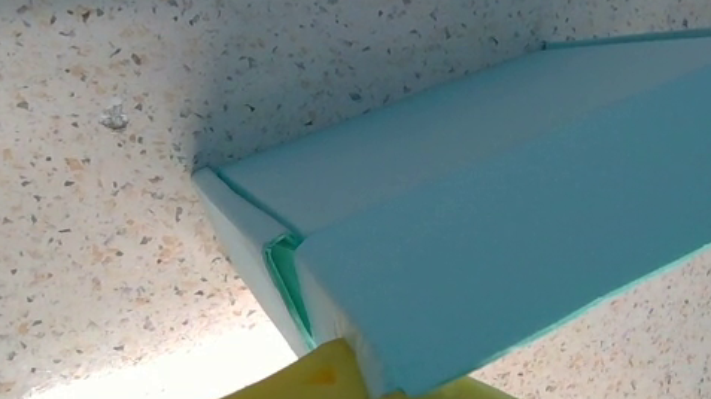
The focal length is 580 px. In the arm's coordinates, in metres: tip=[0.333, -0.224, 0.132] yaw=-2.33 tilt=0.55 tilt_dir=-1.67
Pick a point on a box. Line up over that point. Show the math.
Box: pixel (555, 195)
Where the gripper would land: (315, 321)
Gap right in the picture ≈ 0.031 m
Gap up in the picture ≈ 0.028 m
Picture right, in the arm's axes = (cos(yaw), sin(yaw)) = (cos(-2.33), sin(-2.33)) = (-0.688, -0.725)
Picture up, in the arm's axes = (-sin(yaw), cos(yaw)) = (0.725, -0.688)
Move = gap right × picture right + gap up × picture up = 0.031 × (-0.688, -0.725) + 0.028 × (0.725, -0.688) = (-0.001, -0.042) m
Goal = tip + move = (0.333, -0.224) + (-0.001, -0.042) = (0.332, -0.266) m
Distance to move = √((-0.001)² + (-0.042)²) = 0.042 m
Already lined up (within 0.02 m)? 0.042 ≥ 0.02, so no
